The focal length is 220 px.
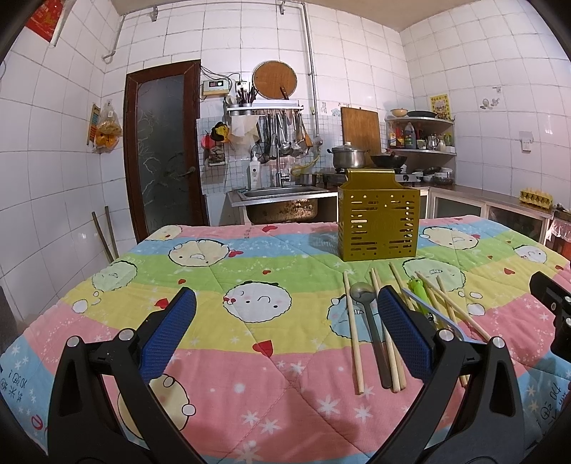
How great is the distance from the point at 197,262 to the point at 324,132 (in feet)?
5.47

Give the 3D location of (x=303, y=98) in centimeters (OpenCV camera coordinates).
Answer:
(14.8, -107.0, 160.7)

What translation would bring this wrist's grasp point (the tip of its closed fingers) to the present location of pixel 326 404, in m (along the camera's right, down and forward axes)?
(0.032, 0.106, 0.001)

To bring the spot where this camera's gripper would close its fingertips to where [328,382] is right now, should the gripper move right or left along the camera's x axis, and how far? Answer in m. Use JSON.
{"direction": "right", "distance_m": 0.037}

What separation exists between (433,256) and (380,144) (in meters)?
1.87

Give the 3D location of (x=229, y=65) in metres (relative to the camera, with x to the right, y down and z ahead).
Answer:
(-0.449, -1.288, 1.369)

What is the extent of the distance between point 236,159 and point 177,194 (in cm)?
52.9

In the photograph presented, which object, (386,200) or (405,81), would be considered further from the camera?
(405,81)

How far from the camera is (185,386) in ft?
0.47

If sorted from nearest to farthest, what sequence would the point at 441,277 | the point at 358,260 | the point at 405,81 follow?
the point at 441,277, the point at 358,260, the point at 405,81

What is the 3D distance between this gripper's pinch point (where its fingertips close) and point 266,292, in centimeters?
18.4

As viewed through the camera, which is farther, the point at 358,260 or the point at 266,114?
the point at 266,114

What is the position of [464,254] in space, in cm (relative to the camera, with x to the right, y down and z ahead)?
(35.8, 5.4, 33.3)

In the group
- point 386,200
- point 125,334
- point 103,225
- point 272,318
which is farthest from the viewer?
point 103,225

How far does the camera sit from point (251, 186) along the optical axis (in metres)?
1.62

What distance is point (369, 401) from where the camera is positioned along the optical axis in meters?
0.13

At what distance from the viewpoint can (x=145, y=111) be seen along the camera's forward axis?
128.8cm

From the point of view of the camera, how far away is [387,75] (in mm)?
1772

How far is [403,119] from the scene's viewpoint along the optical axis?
1723mm

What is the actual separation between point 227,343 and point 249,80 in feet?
5.88

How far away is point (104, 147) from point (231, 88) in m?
1.12

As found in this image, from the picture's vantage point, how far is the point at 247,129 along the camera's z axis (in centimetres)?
142.1

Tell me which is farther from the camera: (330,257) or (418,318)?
(330,257)

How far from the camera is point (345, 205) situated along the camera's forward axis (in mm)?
367

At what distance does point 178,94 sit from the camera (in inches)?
52.61

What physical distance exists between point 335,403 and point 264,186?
1636 millimetres

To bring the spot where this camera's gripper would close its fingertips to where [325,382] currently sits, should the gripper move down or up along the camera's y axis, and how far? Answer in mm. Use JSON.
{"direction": "down", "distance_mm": 99}
